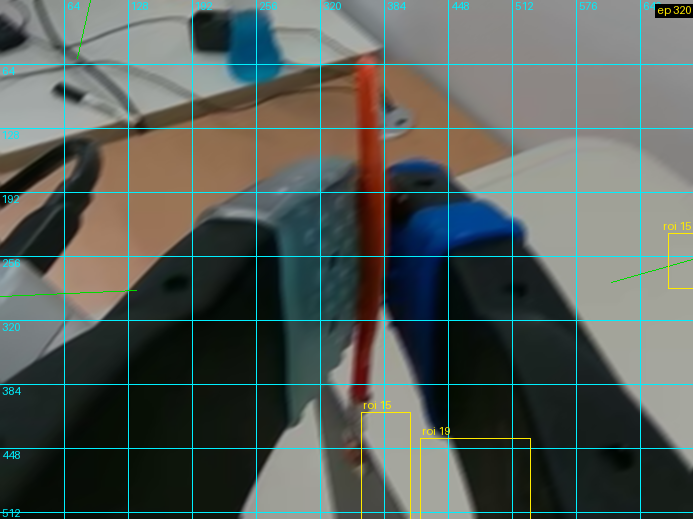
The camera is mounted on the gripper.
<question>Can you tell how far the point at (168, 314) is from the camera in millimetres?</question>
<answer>86 millimetres</answer>
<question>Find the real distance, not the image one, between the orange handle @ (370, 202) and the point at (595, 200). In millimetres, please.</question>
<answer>512 millimetres</answer>
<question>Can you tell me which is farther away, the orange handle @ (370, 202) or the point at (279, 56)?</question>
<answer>the point at (279, 56)</answer>
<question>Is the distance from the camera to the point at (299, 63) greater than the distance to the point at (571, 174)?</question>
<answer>yes</answer>
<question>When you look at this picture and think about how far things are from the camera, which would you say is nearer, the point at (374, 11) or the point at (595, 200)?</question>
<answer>the point at (595, 200)</answer>
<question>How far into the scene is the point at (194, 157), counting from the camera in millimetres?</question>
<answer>991 millimetres</answer>
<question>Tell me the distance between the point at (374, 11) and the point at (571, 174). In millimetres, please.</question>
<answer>621 millimetres</answer>
